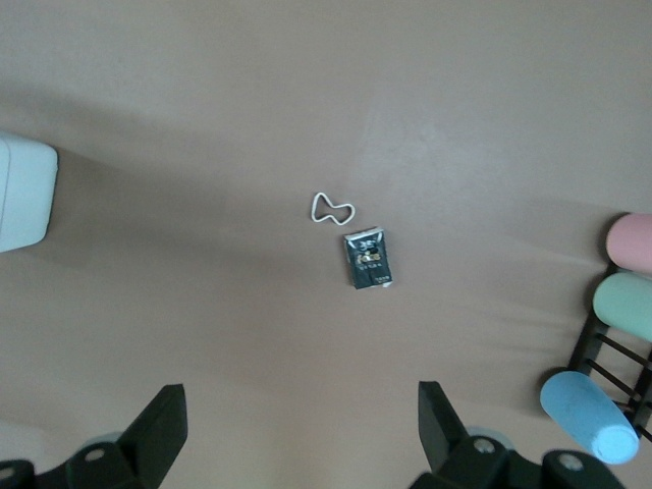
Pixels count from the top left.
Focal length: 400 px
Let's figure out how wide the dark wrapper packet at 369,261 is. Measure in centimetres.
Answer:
5.1 cm
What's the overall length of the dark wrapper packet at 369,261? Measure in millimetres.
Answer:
75 mm
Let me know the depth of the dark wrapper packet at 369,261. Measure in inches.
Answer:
20.6 in
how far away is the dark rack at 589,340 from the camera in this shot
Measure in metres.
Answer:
0.551 m
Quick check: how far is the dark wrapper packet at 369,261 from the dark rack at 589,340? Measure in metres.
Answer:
0.335 m
